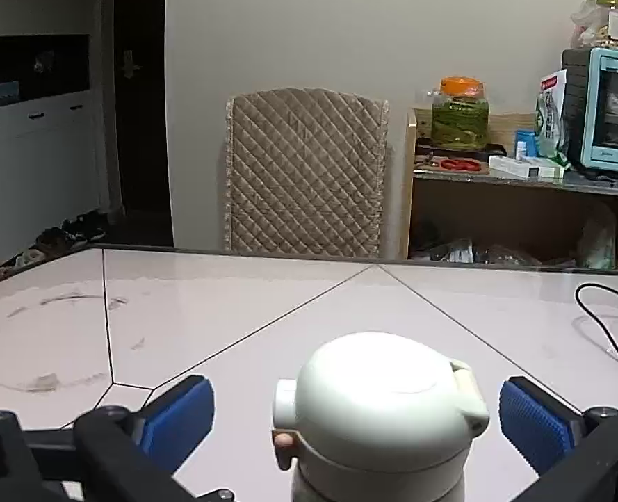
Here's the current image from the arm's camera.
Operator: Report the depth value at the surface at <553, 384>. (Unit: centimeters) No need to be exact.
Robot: ~45 centimeters
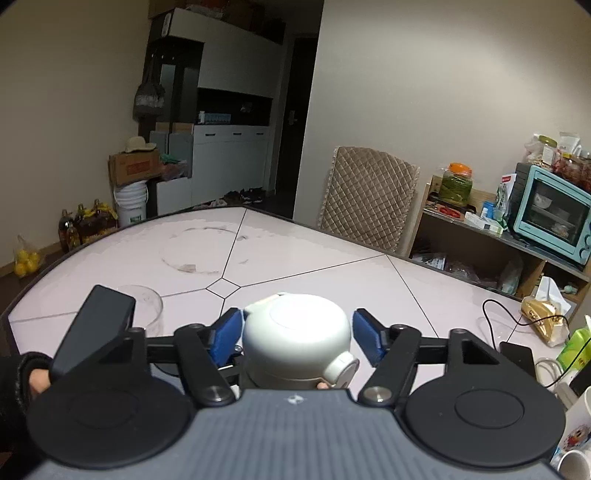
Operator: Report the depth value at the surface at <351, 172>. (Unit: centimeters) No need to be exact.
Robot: ~129 centimeters
